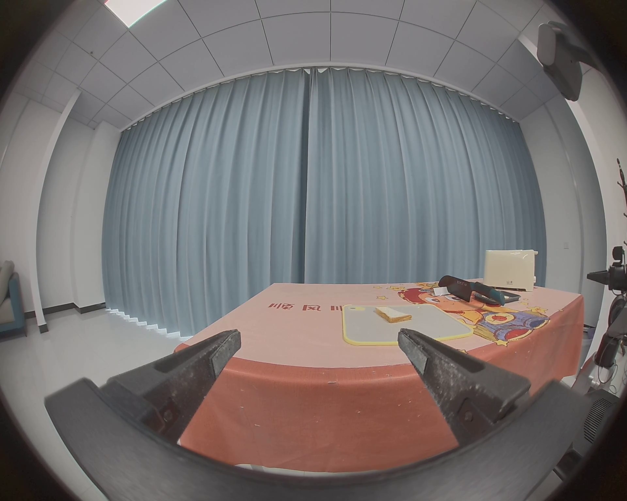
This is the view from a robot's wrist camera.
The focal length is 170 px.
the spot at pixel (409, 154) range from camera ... 1.2 m
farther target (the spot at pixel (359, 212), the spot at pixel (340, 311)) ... The spot at pixel (359, 212)
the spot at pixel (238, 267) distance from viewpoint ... 1.3 m
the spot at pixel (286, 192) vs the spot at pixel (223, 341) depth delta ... 1.2 m
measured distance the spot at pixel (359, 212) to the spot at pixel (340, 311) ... 1.0 m
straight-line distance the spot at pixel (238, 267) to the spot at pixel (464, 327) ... 1.4 m
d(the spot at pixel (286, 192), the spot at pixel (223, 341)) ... 1.3 m
